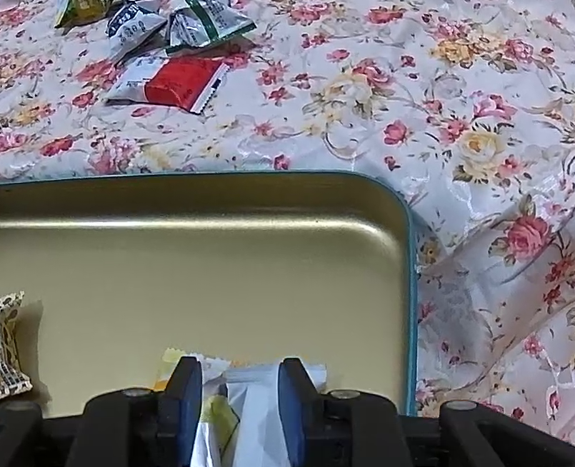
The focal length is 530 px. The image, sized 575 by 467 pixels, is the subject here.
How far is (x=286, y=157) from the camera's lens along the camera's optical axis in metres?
0.282

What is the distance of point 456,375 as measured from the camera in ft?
0.872

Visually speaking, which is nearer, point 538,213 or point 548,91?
point 538,213

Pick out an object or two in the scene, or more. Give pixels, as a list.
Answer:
- white snack packet (257, 443)

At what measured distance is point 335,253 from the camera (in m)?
0.274

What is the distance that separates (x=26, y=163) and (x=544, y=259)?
0.307m

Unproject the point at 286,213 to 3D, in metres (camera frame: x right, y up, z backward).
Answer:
(0.000, 0.011, -0.288)

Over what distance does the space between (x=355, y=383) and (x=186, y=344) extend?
0.279ft

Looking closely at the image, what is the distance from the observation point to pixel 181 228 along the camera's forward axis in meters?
0.299

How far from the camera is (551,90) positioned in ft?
0.961

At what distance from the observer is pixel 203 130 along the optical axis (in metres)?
0.310

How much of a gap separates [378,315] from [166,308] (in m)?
0.108

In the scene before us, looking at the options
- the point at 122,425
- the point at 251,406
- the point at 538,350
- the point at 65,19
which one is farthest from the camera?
the point at 65,19

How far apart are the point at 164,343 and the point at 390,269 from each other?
11.8cm

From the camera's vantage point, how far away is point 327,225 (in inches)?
11.17

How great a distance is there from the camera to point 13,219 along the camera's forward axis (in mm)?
324

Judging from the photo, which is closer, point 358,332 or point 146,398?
point 146,398

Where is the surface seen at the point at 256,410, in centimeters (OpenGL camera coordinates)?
(-1.2, -6.9, -20.0)
